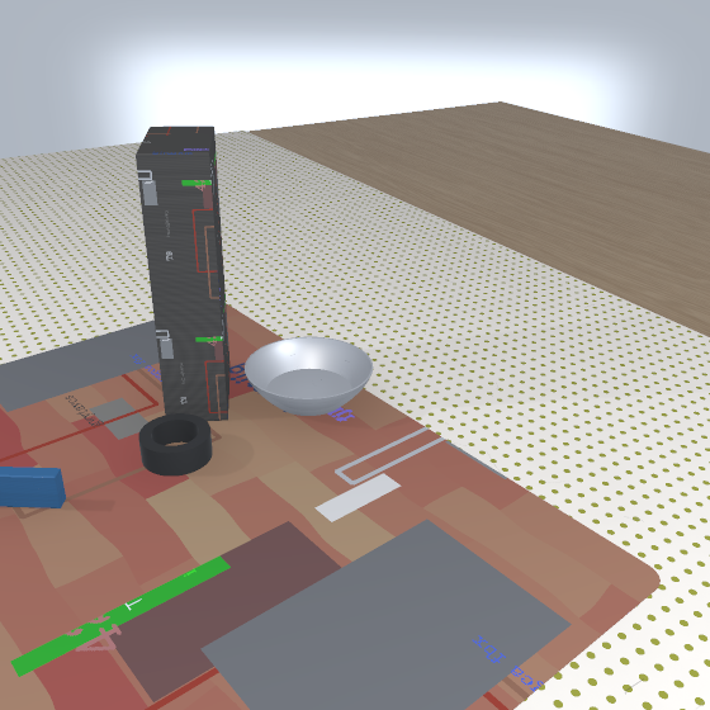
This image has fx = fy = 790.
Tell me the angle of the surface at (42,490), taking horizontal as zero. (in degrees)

about 90 degrees

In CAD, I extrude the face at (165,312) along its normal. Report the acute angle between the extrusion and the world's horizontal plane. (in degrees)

about 0 degrees

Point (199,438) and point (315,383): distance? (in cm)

about 12 centimetres

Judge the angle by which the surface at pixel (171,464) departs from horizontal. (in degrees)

about 90 degrees

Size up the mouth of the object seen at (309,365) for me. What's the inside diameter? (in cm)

about 10 centimetres

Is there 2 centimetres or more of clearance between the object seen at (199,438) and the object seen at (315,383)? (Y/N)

Y

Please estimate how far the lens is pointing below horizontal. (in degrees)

about 28 degrees

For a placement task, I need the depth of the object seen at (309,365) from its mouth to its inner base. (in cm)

about 2 centimetres

